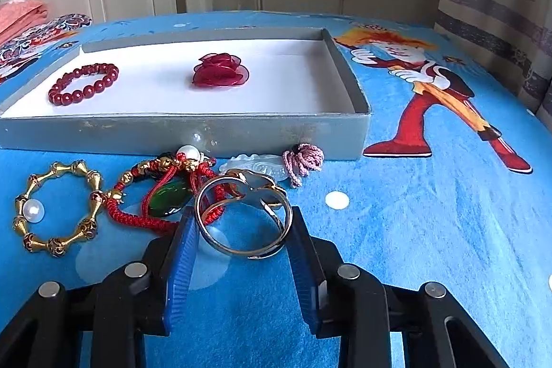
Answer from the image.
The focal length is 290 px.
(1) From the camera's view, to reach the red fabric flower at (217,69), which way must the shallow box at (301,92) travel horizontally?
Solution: Left
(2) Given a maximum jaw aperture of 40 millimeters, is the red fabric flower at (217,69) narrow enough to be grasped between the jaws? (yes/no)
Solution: Yes
